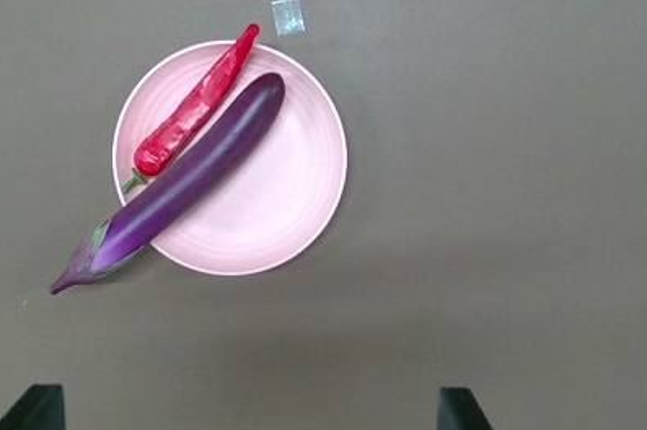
**Question:** how far in front of the tool tip is the pink plate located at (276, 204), along the approach
(in metres) Roughly is fine. Leave out the unit.
**Answer:** 0.38

**Question:** depth from camera for the eggplant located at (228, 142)
(in metres) Roughly is fine. Leave out the unit.
**Answer:** 0.50

**Question:** need to line the fingers up with the eggplant, which way, left or right?
**Answer:** left

**Question:** To aim at the eggplant, must I shift up or down in what my camera sees?
**Answer:** up

